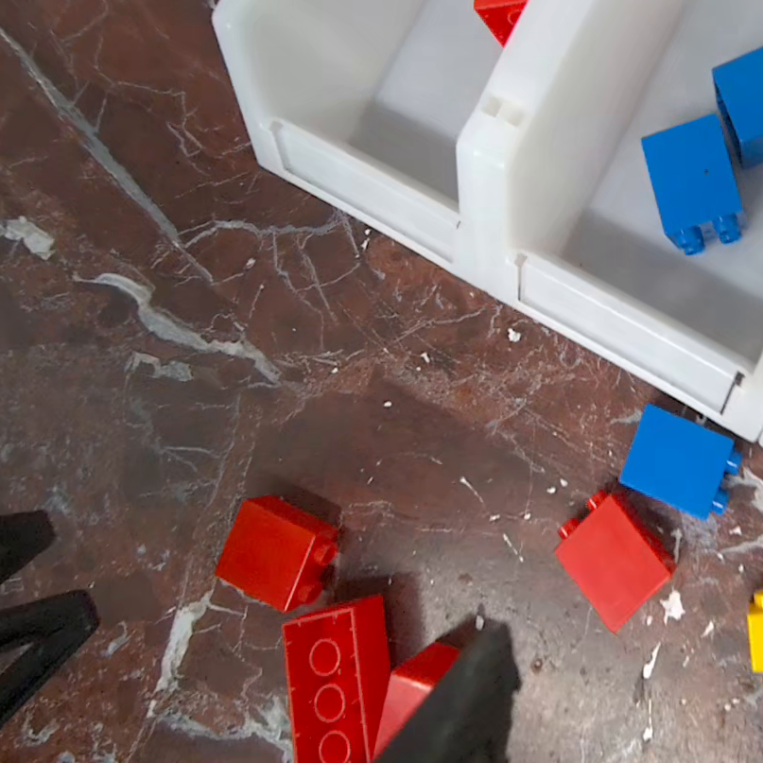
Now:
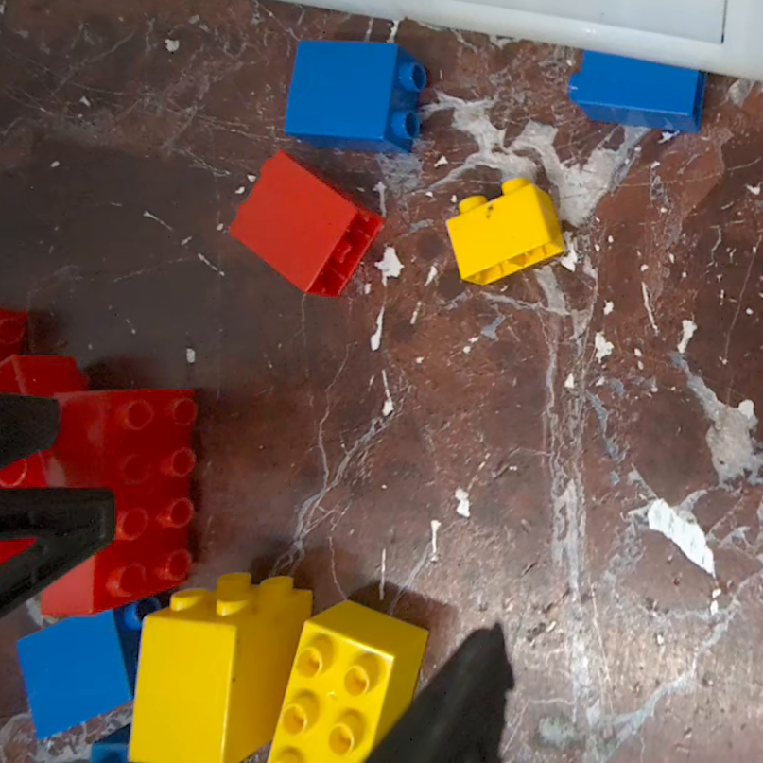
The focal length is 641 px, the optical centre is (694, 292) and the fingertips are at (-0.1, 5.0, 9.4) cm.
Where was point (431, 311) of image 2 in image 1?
[702, 661]
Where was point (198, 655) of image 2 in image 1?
out of view
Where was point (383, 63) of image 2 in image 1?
[718, 453]
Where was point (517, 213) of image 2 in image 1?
out of view
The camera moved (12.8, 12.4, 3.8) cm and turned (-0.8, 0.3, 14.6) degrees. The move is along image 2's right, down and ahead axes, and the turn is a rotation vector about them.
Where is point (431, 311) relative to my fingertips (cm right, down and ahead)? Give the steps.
Same point in image 1: (702, 661)
Lens distortion: small
Without the rotation = (702, 661) rotated by (0.8, -0.3, -14.6) degrees = (789, 636)
Disparity in x = 789 − 431 = 358 px
Pixels from centre = 789 − 694 = 95 px
Depth = (focal length × move right − pixels from centre × move ahead) ÷ disparity = (641 × 12.8 − 95 × 3.8) ÷ 358 = (8204.8 − 361) ÷ 358 = 7843.8 ÷ 358 = 21.9 cm
Right of the camera = (x − centre x) × depth ÷ focal length = (431 − 694) × 21.9 ÷ 641 = -9.0 cm
Down from the camera = (y − centre y) × depth ÷ focal length = (311 − 292) × 21.9 ÷ 641 = 0.6 cm
From the fingertips = (right, down, depth) − fingertips = (-9.0, 0.6, 21.9) − (-0.1, 5.0, 9.4) = (-8.9, -4.4, 12.5) cm
Between the fingers? no
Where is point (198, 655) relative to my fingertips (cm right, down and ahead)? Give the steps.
Same point in image 1: out of view, so can't triangulate
Depth by eye ≈ 18.9 cm
Right of the camera ≈ -14.6 cm
Down from the camera ≈ 10.0 cm
From the fingertips = (right, down, depth) − fingertips = (-14.6, 10.0, 18.9) − (-0.1, 5.0, 9.4) = (-14.5, 5.0, 9.5) cm
Between the fingers? no
